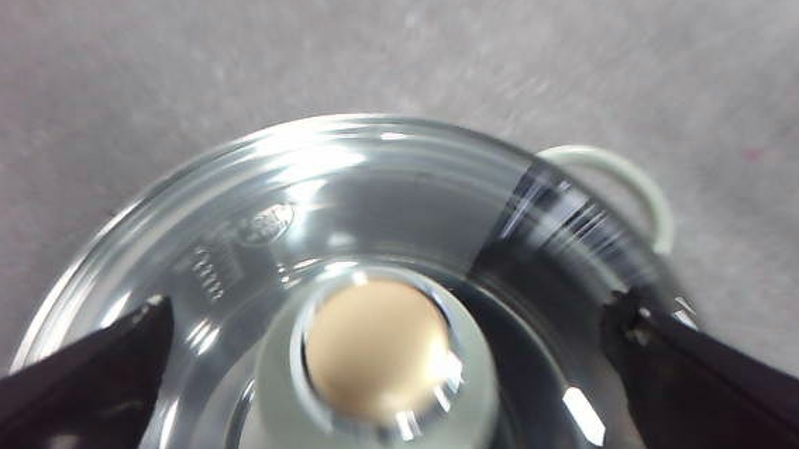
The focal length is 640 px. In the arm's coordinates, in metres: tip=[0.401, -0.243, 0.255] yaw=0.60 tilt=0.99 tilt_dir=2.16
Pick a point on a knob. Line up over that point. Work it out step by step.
Knob: at (381, 389)
Going straight down, the gripper lands at: (389, 387)
Error right in the picture ~ -0.003 m
Error up in the picture ~ -0.001 m
Picture right, in the arm's axes = (cos(yaw), sin(yaw)) = (cos(0.60), sin(0.60)) = (0.825, 0.565)
Picture up, in the arm's axes = (-sin(yaw), cos(yaw)) = (-0.565, 0.825)
Move = error right * picture right + error up * picture up = -0.003 * (0.825, 0.565) + (-0.001) * (-0.565, 0.825) = (-0.002, -0.003) m
New position = tip + move = (0.401, -0.243) + (-0.002, -0.003) = (0.399, -0.246) m
Length of the move = sqrt((-0.002)**2 + (-0.003)**2) = 0.004 m
Lined up before moving (within 0.02 m)? 0.004 < 0.02, so yes
